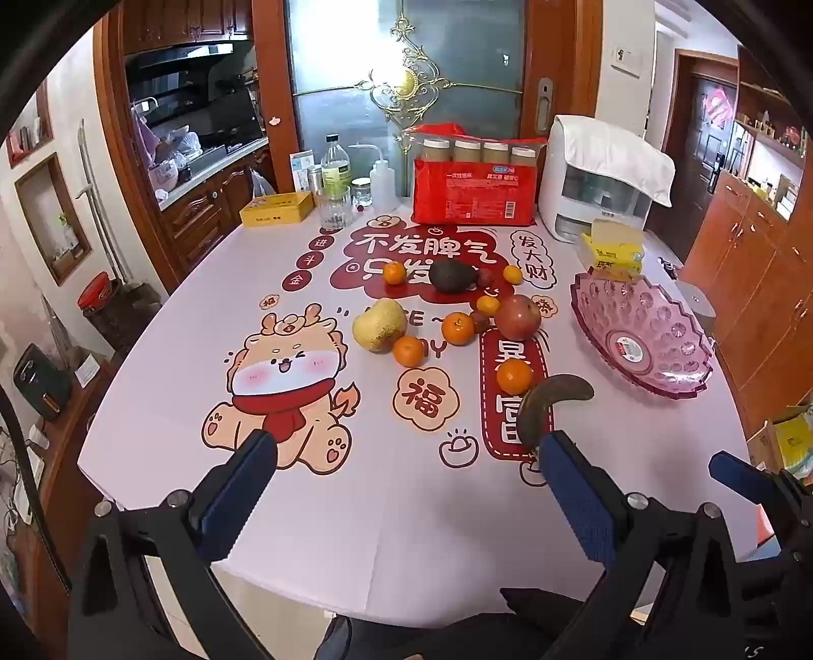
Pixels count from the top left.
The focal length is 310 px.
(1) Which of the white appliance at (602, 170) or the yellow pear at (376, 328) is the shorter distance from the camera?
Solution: The yellow pear
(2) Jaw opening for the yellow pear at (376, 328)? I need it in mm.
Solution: Around 71 millimetres
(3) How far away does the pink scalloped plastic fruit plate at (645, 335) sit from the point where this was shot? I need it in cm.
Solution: Around 42.8 centimetres
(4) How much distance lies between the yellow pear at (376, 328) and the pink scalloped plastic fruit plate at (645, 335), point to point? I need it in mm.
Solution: Around 456 millimetres
